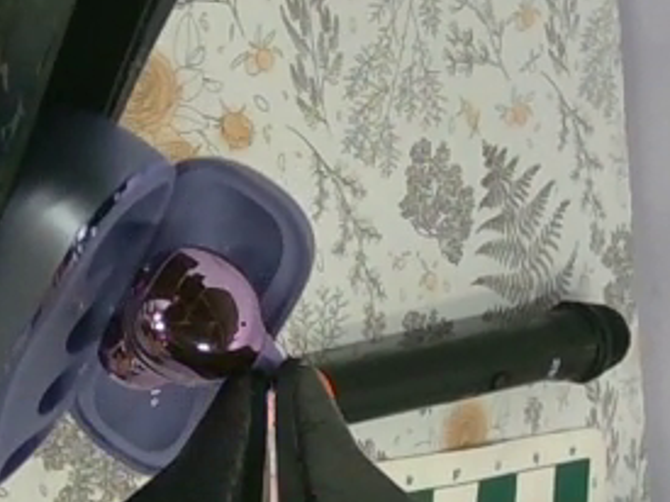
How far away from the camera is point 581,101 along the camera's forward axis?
67.9cm

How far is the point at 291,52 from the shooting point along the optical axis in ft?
1.719

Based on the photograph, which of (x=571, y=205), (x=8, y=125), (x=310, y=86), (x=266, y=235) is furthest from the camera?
(x=571, y=205)

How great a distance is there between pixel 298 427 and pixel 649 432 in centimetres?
68.6

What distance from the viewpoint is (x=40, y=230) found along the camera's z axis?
129mm

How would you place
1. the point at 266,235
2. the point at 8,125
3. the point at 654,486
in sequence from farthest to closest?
the point at 654,486 > the point at 266,235 > the point at 8,125

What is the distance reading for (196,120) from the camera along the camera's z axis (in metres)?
0.489

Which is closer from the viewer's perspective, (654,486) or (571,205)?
(571,205)

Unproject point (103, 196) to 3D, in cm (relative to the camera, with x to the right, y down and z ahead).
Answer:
(-2.9, -0.7, 13.1)

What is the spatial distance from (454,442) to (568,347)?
3.40 inches

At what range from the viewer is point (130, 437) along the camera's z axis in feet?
0.576

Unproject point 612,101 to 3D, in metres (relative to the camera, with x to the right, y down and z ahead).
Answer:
(0.181, -0.098, 0.702)

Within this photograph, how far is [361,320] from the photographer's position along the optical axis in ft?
1.855

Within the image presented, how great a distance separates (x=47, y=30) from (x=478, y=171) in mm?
526

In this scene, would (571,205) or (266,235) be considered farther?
(571,205)

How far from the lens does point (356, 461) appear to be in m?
0.104

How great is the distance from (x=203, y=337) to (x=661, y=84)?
61.6 centimetres

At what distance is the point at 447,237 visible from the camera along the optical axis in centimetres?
60.4

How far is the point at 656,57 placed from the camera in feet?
2.281

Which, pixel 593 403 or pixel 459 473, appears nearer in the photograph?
pixel 459 473

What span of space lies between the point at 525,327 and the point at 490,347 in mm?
33

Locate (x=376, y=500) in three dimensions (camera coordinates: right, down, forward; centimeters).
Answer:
(0.3, 2.2, 9.3)
